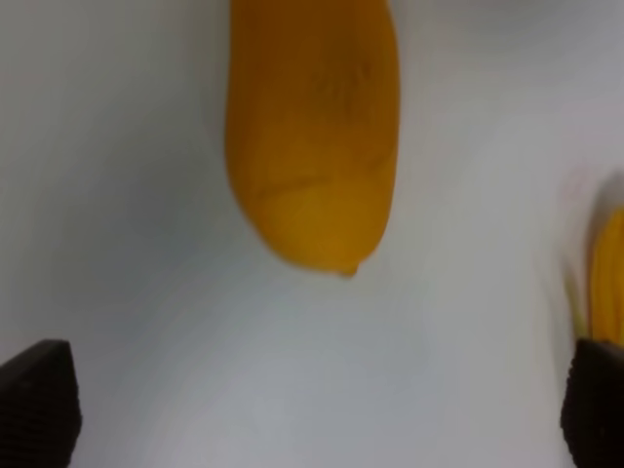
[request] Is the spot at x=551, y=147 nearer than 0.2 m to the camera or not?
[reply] no
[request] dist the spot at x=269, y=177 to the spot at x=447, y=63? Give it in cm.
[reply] Around 9.8 cm, point to point.
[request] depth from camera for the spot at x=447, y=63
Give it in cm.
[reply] The camera is 24.9 cm from the spot at x=447, y=63.
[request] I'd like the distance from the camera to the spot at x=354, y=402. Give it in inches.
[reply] Roughly 10.9 in.
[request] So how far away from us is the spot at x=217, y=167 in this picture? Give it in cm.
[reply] 25.0 cm, roughly.
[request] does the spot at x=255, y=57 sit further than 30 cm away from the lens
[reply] no
